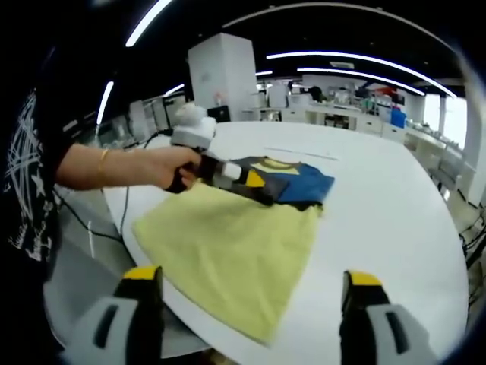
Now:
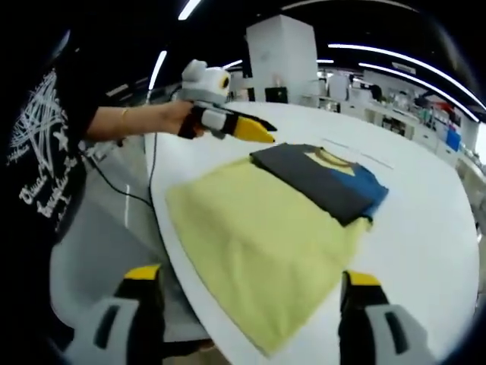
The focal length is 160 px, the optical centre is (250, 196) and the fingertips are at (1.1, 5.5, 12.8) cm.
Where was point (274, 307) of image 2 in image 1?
[254, 299]
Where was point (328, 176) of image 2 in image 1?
[274, 179]
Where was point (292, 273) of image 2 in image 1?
[262, 265]
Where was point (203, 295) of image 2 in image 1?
[187, 306]
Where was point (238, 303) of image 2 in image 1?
[221, 303]
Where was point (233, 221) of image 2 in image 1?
[199, 235]
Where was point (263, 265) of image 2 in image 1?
[234, 265]
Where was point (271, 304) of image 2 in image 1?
[251, 297]
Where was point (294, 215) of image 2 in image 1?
[250, 219]
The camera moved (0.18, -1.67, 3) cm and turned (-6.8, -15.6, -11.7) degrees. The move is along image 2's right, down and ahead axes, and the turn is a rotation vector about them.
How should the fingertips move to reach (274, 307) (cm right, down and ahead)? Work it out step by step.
In image 1: (254, 299)
Lens distortion: too large to triangulate
Depth by eye ≈ 15.1 cm
Right of the camera ≈ 2.8 cm
Down from the camera ≈ 12.7 cm
From the fingertips = (right, down, depth) − fingertips = (2.8, 12.7, 15.1) − (1.1, 5.5, 12.8) = (1.7, 7.2, 2.3) cm
Would closing now pinch that exact spot? no
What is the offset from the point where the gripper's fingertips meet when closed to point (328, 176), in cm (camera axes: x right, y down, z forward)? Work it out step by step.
In image 1: (274, 179)
Lens distortion: small
Without the rotation = (274, 179) rotated by (6.8, 15.6, 11.7) degrees = (328, 168)
Disparity in y = 168 − 176 = -8 px, too small to triangulate
Depth by eye ≈ 31.9 cm
Right of the camera ≈ 17.1 cm
Down from the camera ≈ -4.5 cm
From the fingertips = (right, down, depth) − fingertips = (17.1, -4.5, 31.9) − (1.1, 5.5, 12.8) = (16.0, -10.0, 19.1) cm
Would closing now pinch that exact spot? no
